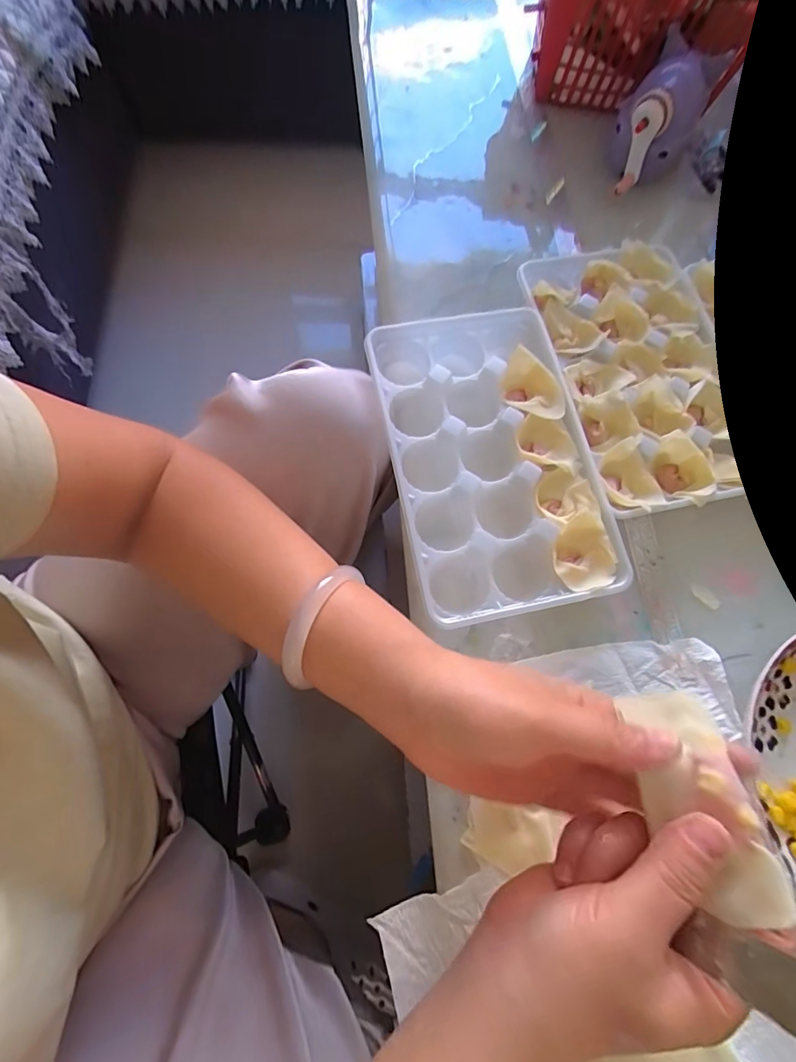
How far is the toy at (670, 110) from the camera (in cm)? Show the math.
Edges: (693, 49), (617, 195)
True span ~ 14.9 cm
Span in the image = sqrt((693 - 617)**2 + (195 - 49)**2) = 165 px
Focal length ~ 460 px
Distance from the camera = focal length * true span / span in the image = 460 * 14.9 / 165 = 41.5 cm
